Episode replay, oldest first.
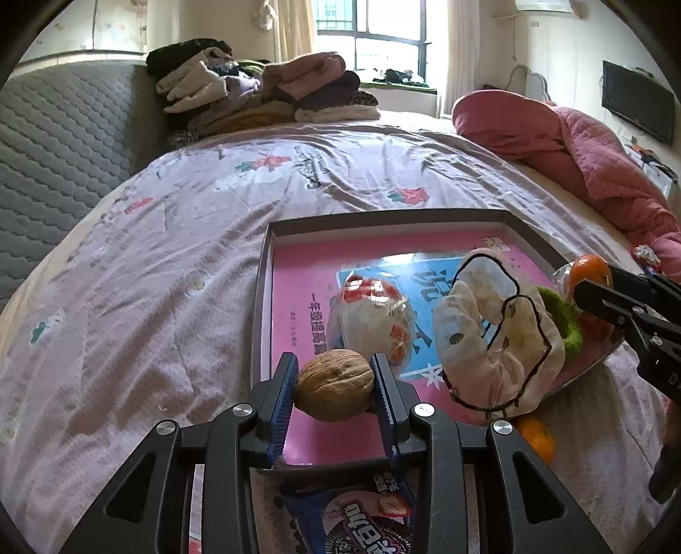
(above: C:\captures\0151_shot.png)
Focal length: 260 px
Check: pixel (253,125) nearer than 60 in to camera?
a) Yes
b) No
a)
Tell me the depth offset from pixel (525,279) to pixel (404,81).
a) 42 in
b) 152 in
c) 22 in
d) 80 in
d)
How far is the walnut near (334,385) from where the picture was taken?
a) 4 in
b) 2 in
a)
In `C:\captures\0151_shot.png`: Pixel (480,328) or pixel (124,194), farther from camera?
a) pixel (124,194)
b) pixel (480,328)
a)
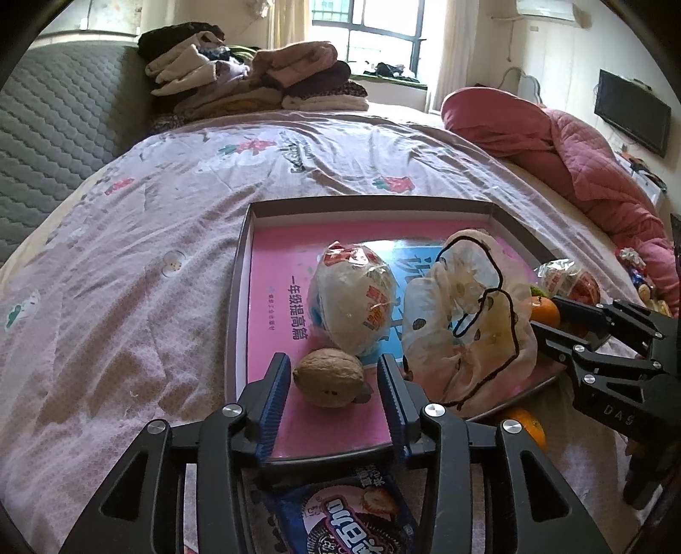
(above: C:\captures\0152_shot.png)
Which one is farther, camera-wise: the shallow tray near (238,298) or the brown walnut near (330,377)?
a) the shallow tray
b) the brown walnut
a)
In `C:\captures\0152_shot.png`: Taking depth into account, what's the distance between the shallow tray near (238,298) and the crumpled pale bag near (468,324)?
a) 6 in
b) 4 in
a)
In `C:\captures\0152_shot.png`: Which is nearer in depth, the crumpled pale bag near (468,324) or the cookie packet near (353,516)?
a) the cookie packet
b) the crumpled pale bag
a)
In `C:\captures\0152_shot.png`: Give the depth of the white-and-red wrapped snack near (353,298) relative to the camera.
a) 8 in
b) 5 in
b)
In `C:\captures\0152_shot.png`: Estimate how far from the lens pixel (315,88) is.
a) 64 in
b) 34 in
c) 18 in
b)
